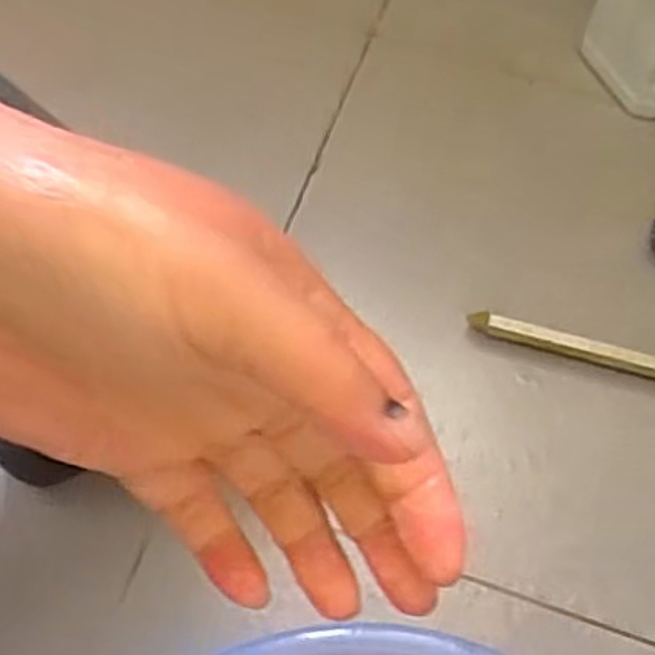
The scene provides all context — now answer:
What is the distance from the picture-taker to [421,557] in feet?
0.749

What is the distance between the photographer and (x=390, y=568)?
0.793ft

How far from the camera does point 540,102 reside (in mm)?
810

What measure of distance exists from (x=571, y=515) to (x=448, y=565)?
457 mm

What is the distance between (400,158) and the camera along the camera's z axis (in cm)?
79.7

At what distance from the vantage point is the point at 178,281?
0.190 metres

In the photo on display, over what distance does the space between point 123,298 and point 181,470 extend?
77 mm

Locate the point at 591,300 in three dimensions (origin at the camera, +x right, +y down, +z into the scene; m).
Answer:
(0.195, -0.019, 0.714)

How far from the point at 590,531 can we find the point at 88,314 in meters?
0.527

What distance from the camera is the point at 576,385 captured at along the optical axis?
69.8 centimetres

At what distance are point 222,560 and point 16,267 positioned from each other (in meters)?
0.102

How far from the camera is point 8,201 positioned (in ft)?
0.610

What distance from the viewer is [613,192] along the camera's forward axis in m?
0.750

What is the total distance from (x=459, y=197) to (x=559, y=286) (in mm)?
112

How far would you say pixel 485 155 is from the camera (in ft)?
2.596

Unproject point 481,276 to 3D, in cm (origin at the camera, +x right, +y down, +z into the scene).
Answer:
(11.7, -3.7, 73.8)

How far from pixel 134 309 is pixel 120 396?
3.9 centimetres

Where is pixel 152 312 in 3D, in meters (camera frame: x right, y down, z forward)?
(-0.034, -0.002, 0.194)
